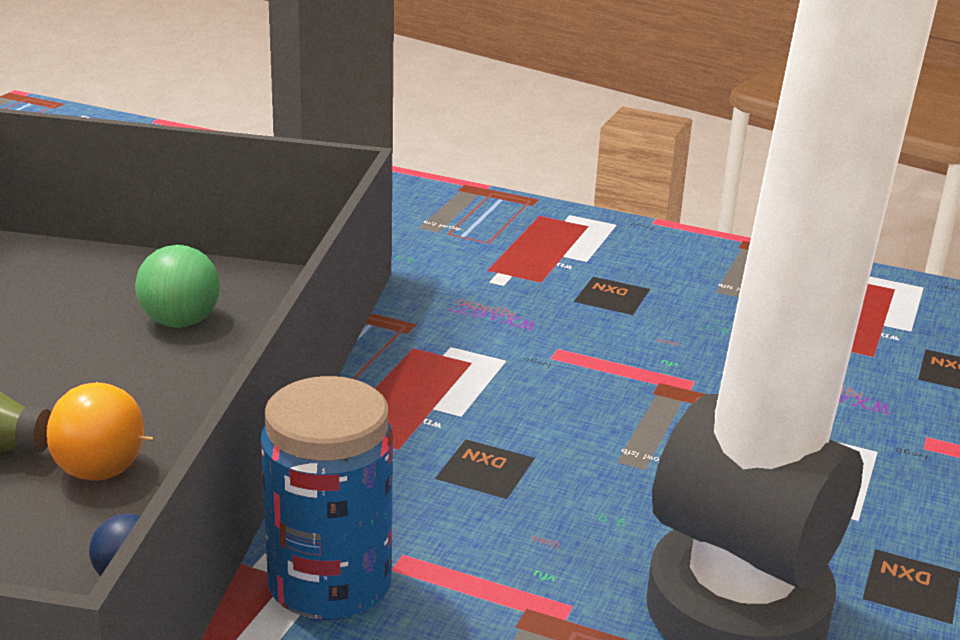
Is the surface at (x=235, y=129) nearer than 700 centimetres to the camera or not?
a) No b) Yes
=> b
Depth estimate for the ball at (x=177, y=286), please.
a) 59 centimetres b) 34 centimetres c) 19 centimetres d) 105 centimetres
=> d
Give the depth of the surface at (x=769, y=356) relative to the camera.
a) 154 centimetres b) 71 centimetres
=> b
Estimate how far from the lens the jar at (x=328, y=497) is.
a) 105 centimetres b) 53 centimetres c) 75 centimetres
=> c
